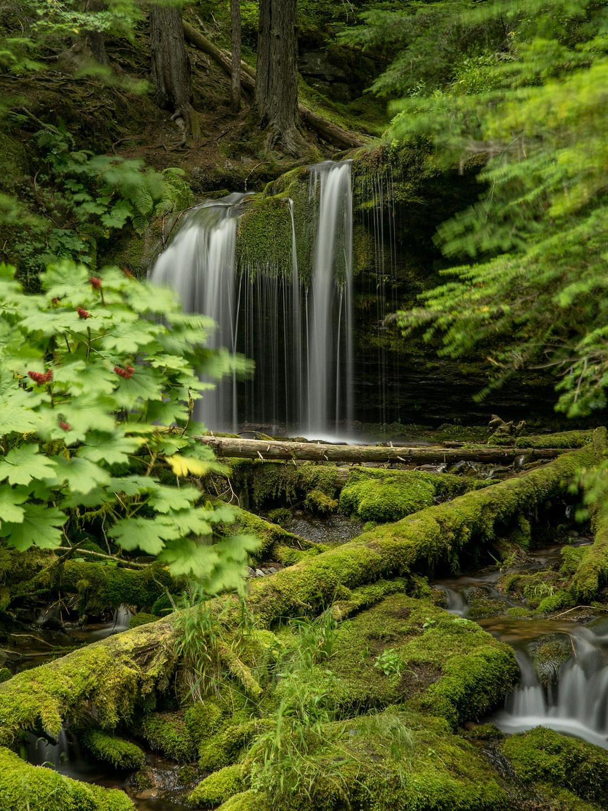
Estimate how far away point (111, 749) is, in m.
3.262
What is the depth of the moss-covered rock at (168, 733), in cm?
337.7
